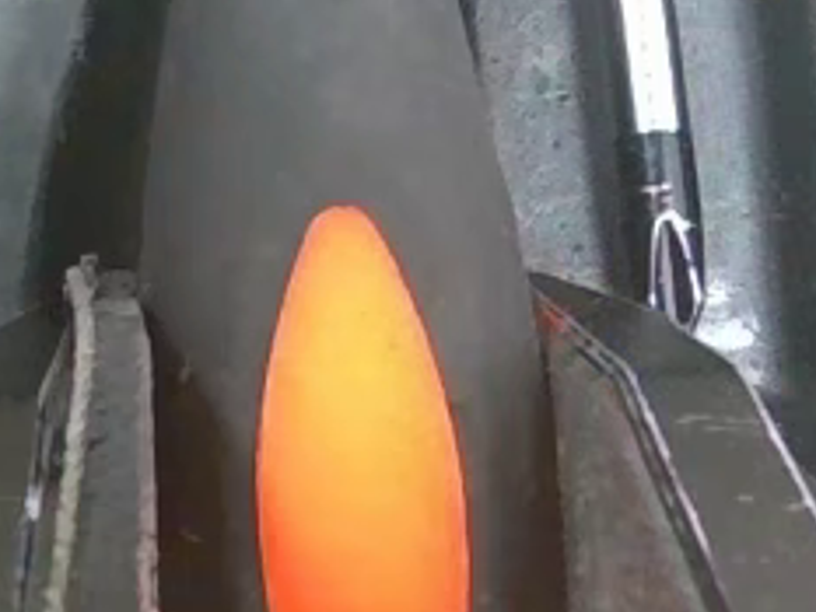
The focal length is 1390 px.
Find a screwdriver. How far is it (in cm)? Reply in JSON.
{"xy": [344, 379], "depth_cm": 8.0}
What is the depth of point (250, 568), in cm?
7.9
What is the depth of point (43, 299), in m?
0.102
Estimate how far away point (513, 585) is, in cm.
7.9
